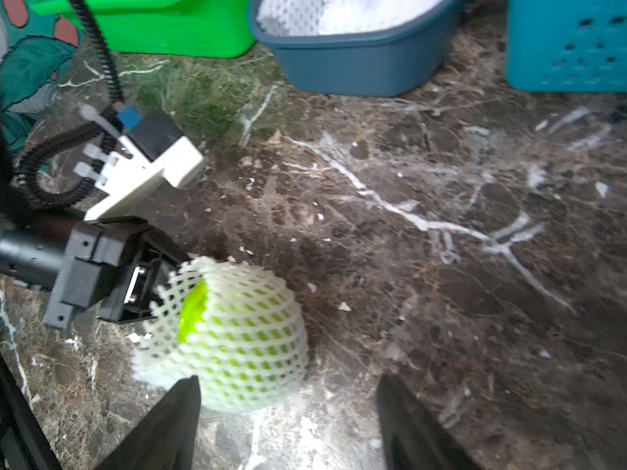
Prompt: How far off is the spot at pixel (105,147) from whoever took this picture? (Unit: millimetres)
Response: 173 mm

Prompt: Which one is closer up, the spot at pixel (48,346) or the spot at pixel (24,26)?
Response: the spot at pixel (48,346)

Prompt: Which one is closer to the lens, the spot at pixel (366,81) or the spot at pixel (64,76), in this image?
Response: the spot at pixel (366,81)

